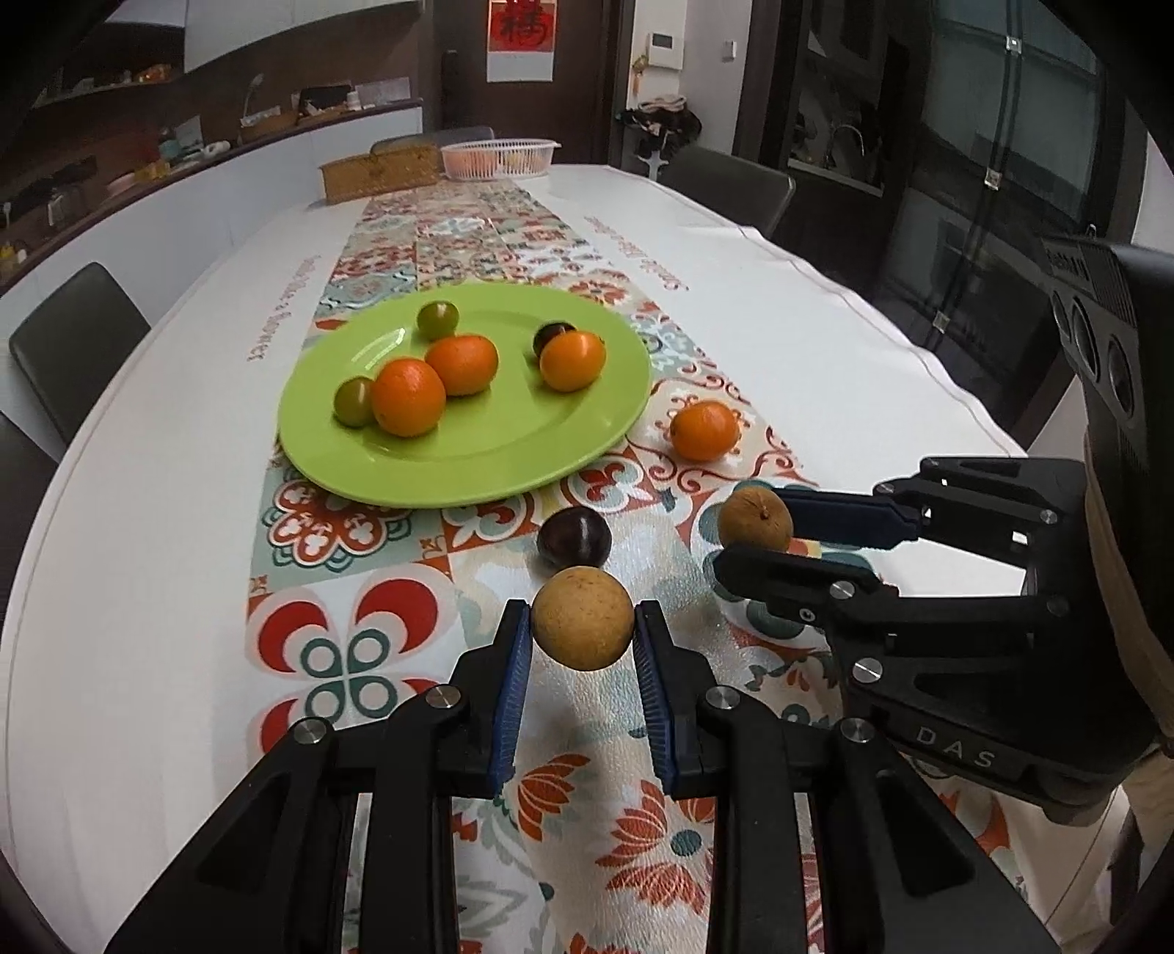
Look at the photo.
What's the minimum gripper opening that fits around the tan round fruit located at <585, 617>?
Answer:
The estimated width of the tan round fruit located at <585, 617> is 2.6 cm.
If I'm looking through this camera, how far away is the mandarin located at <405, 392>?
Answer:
The camera sees the mandarin located at <405, 392> at a depth of 19.9 cm.
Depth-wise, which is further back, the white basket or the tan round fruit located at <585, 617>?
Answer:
Of the white basket and the tan round fruit located at <585, 617>, the camera is farther from the white basket.
